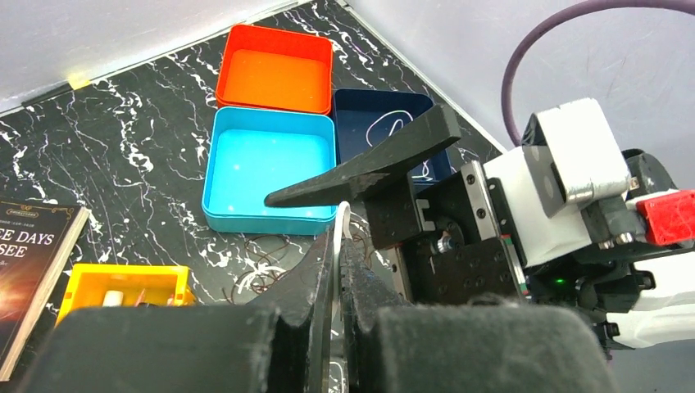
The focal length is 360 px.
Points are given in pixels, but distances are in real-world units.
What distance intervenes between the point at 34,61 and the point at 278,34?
37.9 cm

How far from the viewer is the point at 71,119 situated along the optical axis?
54.5cm

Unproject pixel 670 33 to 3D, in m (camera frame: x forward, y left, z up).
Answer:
(0.452, -0.424, 0.215)

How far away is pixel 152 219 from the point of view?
499mm

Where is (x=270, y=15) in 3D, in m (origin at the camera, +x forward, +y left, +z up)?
(0.736, 0.149, 0.385)

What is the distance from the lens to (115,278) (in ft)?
1.320

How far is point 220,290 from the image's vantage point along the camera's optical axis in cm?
47.4

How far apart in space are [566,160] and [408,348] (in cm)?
14.0

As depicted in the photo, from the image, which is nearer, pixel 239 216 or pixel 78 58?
pixel 239 216

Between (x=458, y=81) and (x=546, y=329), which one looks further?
(x=458, y=81)

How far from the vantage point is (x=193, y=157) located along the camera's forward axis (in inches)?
21.87

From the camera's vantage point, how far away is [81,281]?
1.248 feet

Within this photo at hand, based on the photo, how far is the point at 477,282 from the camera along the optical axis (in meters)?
0.186

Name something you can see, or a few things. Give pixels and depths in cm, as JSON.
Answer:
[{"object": "cyan tray", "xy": [264, 221], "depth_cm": 48.5}, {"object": "orange tray", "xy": [275, 33], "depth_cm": 64.3}, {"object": "navy tray", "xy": [351, 124], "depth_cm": 64.1}]

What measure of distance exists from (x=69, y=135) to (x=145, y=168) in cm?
12.9

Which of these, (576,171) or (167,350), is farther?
(576,171)

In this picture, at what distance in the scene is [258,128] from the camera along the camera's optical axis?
0.590 meters

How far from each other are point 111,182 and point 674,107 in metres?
0.807
